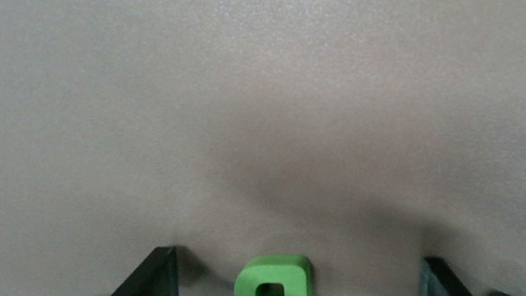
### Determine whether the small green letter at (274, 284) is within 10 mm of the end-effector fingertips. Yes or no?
No.

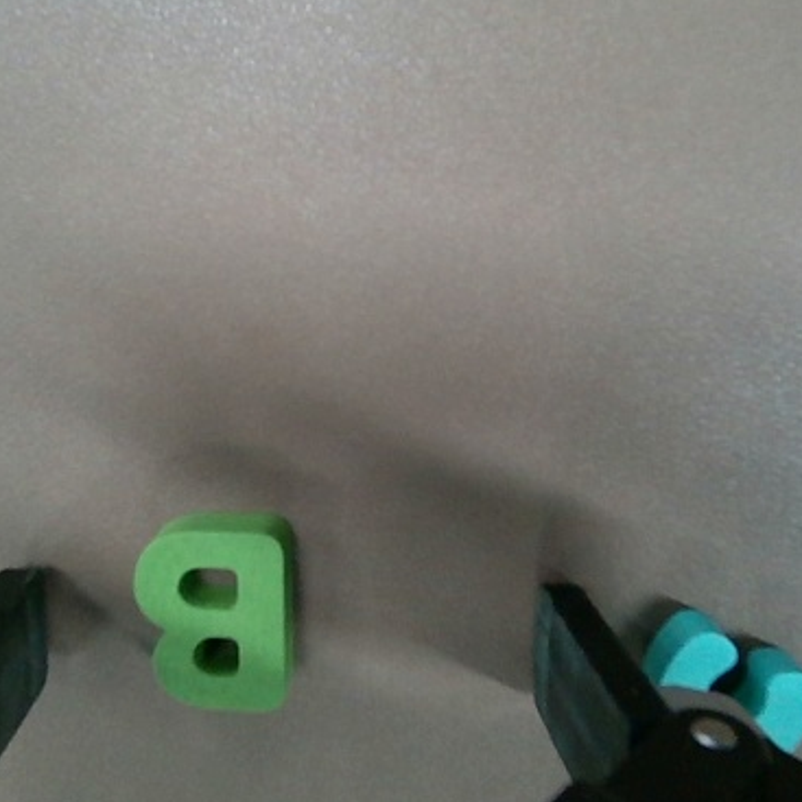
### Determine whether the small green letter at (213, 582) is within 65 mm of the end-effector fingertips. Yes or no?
Yes.

